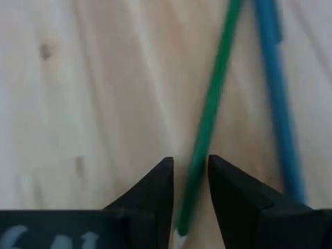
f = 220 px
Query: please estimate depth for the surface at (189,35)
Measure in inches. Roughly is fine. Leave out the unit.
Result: 5
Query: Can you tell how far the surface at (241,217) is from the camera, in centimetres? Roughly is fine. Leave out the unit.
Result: 7
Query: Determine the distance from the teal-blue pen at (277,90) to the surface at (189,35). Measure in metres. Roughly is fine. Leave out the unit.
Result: 0.06
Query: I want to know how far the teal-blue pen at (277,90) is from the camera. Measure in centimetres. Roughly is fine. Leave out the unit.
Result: 11
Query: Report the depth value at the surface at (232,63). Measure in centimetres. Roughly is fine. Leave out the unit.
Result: 12
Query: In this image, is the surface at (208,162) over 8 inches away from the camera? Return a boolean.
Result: False
